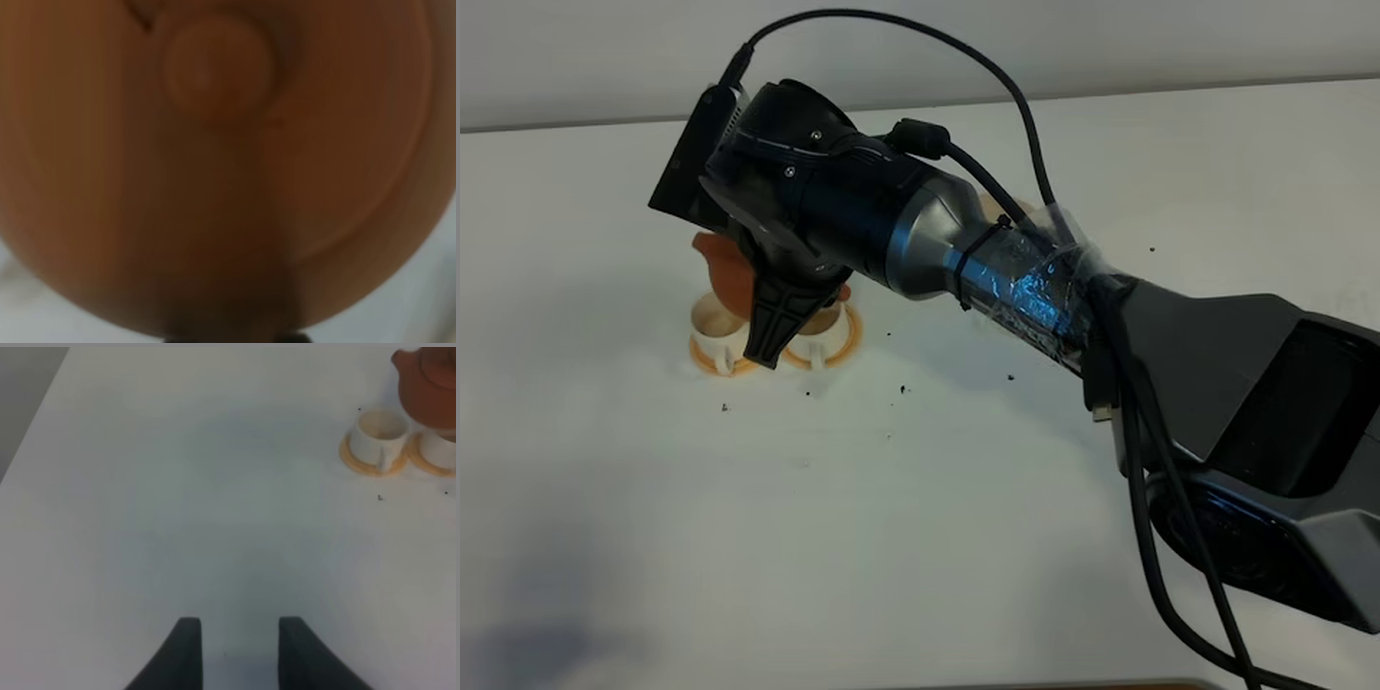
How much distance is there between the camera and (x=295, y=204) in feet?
0.433

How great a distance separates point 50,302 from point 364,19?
15.8 centimetres

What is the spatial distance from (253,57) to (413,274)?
0.211 m

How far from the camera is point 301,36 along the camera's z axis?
0.136 m

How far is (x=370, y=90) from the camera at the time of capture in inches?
5.38

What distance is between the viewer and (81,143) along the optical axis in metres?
0.128

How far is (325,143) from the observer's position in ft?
0.442

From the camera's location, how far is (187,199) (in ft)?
0.424

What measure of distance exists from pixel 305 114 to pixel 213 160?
0.074ft

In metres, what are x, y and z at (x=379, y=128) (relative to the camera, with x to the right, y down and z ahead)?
(0.032, -0.009, 0.136)

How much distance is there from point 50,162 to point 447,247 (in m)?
0.245

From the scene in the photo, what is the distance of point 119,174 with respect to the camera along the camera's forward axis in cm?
12.9

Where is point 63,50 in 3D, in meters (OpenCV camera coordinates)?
(-0.034, -0.025, 0.129)

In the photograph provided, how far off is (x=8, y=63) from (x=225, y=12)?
0.154 feet

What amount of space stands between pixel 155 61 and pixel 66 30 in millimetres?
20

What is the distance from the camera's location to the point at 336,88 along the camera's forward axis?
13.6 centimetres

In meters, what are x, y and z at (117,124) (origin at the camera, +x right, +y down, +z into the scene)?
(-0.023, -0.010, 0.130)

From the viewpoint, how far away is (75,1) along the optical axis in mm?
130
